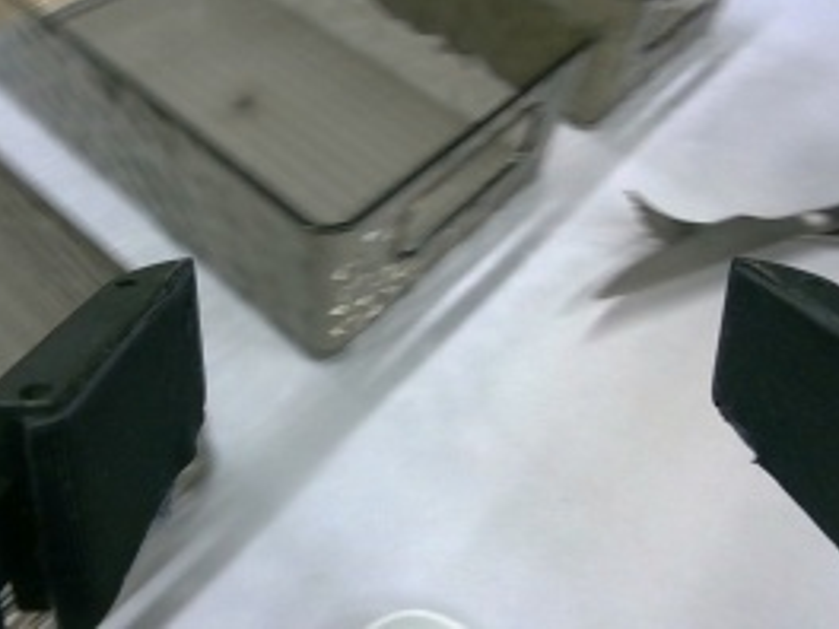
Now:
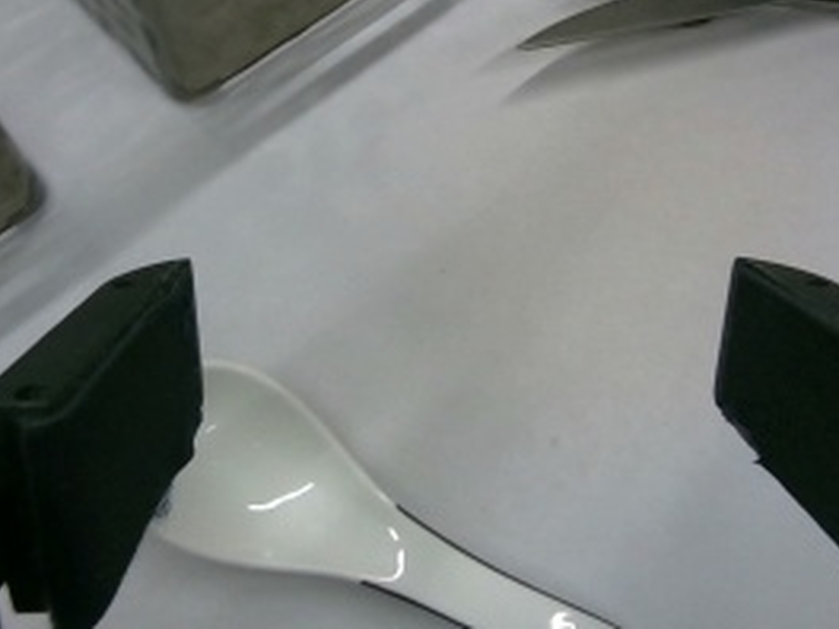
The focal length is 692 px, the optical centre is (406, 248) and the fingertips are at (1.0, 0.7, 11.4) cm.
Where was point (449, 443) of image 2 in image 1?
out of view
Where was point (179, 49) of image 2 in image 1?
[331, 323]
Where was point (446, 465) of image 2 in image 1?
out of view
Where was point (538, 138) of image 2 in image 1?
[618, 369]
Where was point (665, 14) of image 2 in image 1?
[705, 259]
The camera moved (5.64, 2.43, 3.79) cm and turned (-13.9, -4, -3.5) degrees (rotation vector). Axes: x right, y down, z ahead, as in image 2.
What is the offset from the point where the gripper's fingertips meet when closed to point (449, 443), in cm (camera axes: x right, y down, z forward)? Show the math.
Same point in image 1: out of view, so can't triangulate
Depth by eye ≈ 18.3 cm
Right of the camera = (x − centre x) × depth ÷ focal length = (449 − 406) × 18.3 ÷ 692 = 1.1 cm
Down from the camera = (y − centre y) × depth ÷ focal length = (443 − 248) × 18.3 ÷ 692 = 5.2 cm
From the fingertips = (right, down, depth) − fingertips = (1.1, 5.2, 18.3) − (1.0, 0.7, 11.4) = (0.1, 4.5, 6.9) cm
Would the fingertips close on that exact spot? no
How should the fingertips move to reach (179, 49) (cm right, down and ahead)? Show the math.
Same point in image 1: (331, 323)
Lens distortion: small
Corrected for the turn = (331, 323) rotated by (13.9, 4, 3.5) degrees = (380, 151)
Parallax in x = 380 − 179 = 201 px
Pixels from centre = 380 − 406 = -26 px
Depth = (focal length × move right − pixels from centre × move ahead) ÷ parallax = (692 × 5.64 − (-26) × 3.79) ÷ 201 = (3902.88 − (-98.54)) ÷ 201 = 4001.42 ÷ 201 = 19.9 cm
Right of the camera = (x − centre x) × depth ÷ focal length = (179 − 406) × 19.9 ÷ 692 = -6.5 cm
Down from the camera = (y − centre y) × depth ÷ focal length = (49 − 248) × 19.9 ÷ 692 = -5.7 cm
From the fingertips = (right, down, depth) − fingertips = (-6.5, -5.7, 19.9) − (1.0, 0.7, 11.4) = (-7.5, -6.4, 8.5) cm
Would the fingertips close on that exact spot? no
